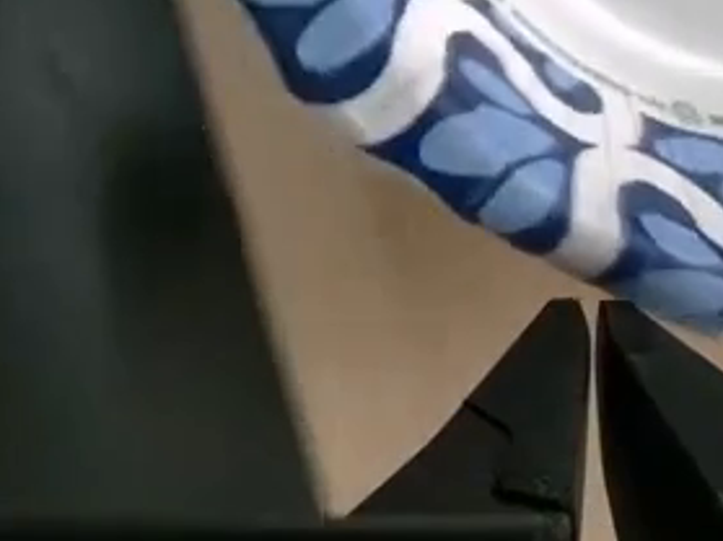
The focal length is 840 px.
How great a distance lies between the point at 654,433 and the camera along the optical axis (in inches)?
2.97

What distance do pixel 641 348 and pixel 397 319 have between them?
0.06 m

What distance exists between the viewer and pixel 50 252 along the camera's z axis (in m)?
0.17

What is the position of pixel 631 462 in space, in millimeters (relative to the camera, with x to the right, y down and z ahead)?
(28, 20, 85)

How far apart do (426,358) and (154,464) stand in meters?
0.07

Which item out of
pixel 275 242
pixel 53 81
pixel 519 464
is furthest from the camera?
pixel 53 81

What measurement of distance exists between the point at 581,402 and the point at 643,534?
0.02 metres

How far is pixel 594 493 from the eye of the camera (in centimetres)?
14.4

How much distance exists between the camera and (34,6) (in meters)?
0.16

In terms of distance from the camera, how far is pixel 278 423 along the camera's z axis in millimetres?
184

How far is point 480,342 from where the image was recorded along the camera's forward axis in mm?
138

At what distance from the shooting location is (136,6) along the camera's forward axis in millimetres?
163

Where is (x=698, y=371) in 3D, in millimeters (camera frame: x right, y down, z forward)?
(33, 10, 79)

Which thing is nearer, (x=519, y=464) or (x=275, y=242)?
(x=519, y=464)

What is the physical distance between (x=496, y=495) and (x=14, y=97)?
137 mm

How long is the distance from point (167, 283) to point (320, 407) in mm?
52

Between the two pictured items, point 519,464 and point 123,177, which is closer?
point 519,464

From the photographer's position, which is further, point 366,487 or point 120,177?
point 120,177

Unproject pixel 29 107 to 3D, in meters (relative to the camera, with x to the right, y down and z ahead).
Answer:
(-0.060, -0.030, 0.168)

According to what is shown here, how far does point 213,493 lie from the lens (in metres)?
0.19

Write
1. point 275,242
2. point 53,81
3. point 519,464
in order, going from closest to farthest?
1. point 519,464
2. point 275,242
3. point 53,81

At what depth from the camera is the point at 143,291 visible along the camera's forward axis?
0.581 feet

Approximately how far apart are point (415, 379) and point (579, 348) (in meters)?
0.05
